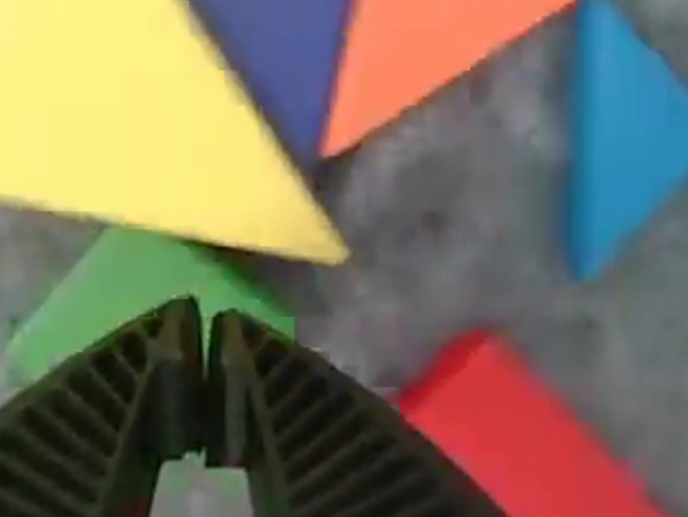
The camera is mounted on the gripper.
* **the yellow triangle near (73, 67) z distance from camera:** 13.6 cm
* **3D dist the light blue triangle near (623, 130) to the yellow triangle near (73, 67):** 9.0 cm
* **the dark blue triangle near (293, 9)/the red triangle near (526, 471) closer to camera:** the dark blue triangle
* **the light blue triangle near (623, 130) range from camera:** 16.6 cm
